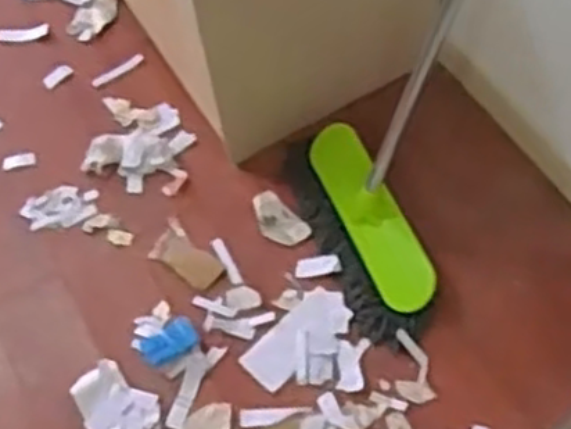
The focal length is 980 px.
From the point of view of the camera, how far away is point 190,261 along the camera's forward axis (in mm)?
1679

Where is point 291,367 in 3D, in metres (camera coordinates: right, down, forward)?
(0.010, 0.237, 1.553)

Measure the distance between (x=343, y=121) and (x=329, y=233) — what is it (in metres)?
0.236

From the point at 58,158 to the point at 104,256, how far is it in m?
0.240

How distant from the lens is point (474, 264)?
156.8 centimetres

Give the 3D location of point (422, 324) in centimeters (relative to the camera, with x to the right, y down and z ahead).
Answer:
(21.6, 17.2, 156.4)

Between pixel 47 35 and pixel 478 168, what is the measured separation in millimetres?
929

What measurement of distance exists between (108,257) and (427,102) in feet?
2.143

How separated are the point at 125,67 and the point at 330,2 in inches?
20.45

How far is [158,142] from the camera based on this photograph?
70.56 inches

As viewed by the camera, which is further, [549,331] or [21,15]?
[21,15]

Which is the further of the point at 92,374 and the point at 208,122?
the point at 208,122

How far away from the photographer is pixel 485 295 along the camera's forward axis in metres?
1.547

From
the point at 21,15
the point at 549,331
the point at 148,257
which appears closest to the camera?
the point at 549,331

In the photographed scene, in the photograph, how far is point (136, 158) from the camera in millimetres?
1779

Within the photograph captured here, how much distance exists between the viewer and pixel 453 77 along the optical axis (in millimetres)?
1832

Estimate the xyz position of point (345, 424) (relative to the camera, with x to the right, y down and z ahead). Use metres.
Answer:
(0.091, 0.314, 1.501)

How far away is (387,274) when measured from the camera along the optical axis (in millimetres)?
1601

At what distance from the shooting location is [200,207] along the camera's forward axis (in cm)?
173.6

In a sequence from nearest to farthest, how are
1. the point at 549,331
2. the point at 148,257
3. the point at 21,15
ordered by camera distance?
1. the point at 549,331
2. the point at 148,257
3. the point at 21,15

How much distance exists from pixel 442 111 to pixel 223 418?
27.13 inches

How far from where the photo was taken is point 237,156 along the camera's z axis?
1.745 metres

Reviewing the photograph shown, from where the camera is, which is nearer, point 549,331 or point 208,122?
point 549,331
